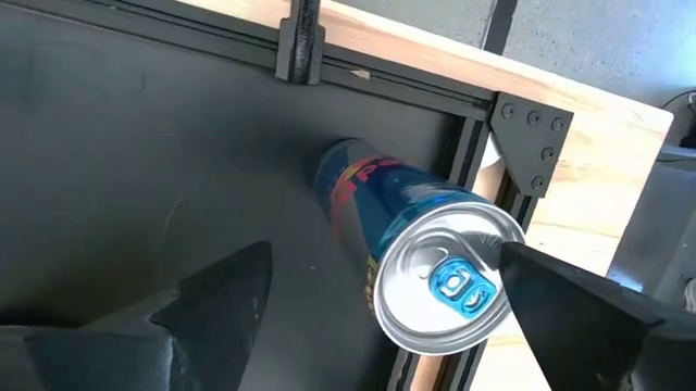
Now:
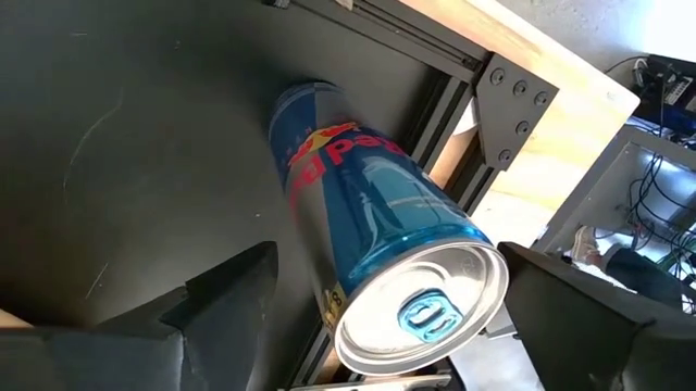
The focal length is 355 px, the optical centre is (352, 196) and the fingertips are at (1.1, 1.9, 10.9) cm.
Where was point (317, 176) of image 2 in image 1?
[350, 193]
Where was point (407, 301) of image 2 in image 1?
[434, 267]
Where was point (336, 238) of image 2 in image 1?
[366, 226]
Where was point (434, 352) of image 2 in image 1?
[479, 333]
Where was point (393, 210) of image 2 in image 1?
[407, 194]
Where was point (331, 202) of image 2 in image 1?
[362, 204]
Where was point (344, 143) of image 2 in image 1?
[369, 168]
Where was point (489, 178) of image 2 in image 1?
[529, 207]
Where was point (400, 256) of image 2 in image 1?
[413, 219]
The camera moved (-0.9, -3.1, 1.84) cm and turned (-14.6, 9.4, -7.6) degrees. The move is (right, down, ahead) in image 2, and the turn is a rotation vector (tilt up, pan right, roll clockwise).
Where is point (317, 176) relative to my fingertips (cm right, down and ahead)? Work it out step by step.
Match in image 1: (350, 193)
Lens distortion: small
Without the rotation = (350, 193) rotated by (14.6, -9.4, 7.6) degrees = (297, 95)
Parallax in y = 95 - 176 = -81 px
Pixels from centre = 95 - 196 = -101 px
Depth = (focal length × move down - pixels from centre × move ahead) / parallax = (355 × (-3.1) - (-101) × 1.84) / (-81) = (-1100.5 - (-185.84)) / (-81) = -914.66 / (-81) = 11.3 cm
Right of the camera = (x - centre x) × depth / focal length = (317 - 352) × 11.3 / 355 = -1.1 cm
Down from the camera = (y - centre y) × depth / focal length = (176 - 196) × 11.3 / 355 = -0.6 cm
Offset = (right, down, depth) - fingertips = (-1.1, -0.6, 11.3) - (1.1, 1.9, 10.9) = (-2.2, -2.5, 0.4) cm
Between the fingers? no
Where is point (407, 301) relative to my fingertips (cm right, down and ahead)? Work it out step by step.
Match in image 1: (434, 267)
Lens distortion: small
Without the rotation = (434, 267) rotated by (14.6, -9.4, 7.6) degrees = (369, 181)
Parallax in y = 181 - 301 = -120 px
Pixels from centre = 181 - 196 = -15 px
Depth = (focal length × move down - pixels from centre × move ahead) / parallax = (355 × (-3.1) - (-15) × 1.84) / (-120) = (-1100.5 - (-27.6)) / (-120) = -1072.9 / (-120) = 8.9 cm
Right of the camera = (x - centre x) × depth / focal length = (407 - 352) × 8.9 / 355 = 1.4 cm
Down from the camera = (y - centre y) × depth / focal length = (301 - 196) × 8.9 / 355 = 2.6 cm
Offset = (right, down, depth) - fingertips = (1.4, 2.6, 8.9) - (1.1, 1.9, 10.9) = (0.3, 0.7, -2.0) cm
Between the fingers? yes
